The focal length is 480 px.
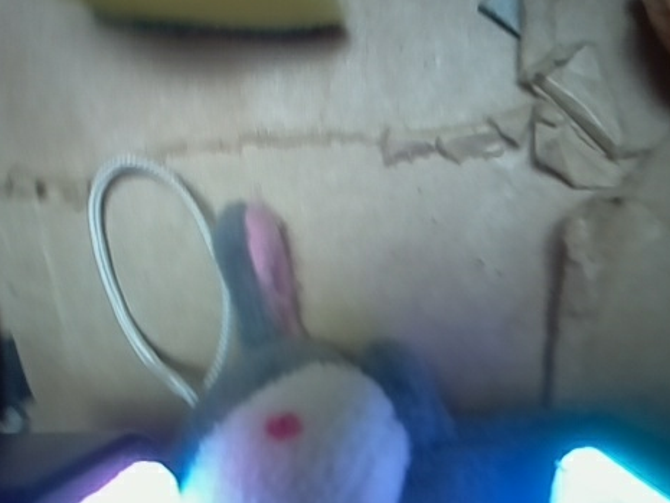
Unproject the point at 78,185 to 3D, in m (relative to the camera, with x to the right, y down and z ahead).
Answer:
(-0.048, -0.013, 0.089)

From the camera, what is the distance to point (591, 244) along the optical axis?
3.14 inches

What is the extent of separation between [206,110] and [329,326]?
0.147 feet

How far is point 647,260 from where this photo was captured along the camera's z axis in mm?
78

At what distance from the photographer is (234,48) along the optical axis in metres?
0.087

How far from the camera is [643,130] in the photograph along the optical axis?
7.8 centimetres

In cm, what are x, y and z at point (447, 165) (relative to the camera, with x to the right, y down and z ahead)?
(1.9, -1.5, 8.3)

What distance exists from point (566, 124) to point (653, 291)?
32 millimetres

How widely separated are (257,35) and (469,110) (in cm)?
3.9

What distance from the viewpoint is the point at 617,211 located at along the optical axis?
0.079 meters

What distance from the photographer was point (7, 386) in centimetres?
8.9

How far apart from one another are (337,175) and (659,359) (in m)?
0.065

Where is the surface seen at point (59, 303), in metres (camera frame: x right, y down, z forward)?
(-0.053, 0.010, 0.089)

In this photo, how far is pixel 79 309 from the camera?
8.9 centimetres

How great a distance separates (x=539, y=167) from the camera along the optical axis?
0.081 meters

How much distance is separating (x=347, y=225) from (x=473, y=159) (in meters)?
0.024

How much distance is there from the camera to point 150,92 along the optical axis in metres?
0.088

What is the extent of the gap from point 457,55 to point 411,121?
13mm
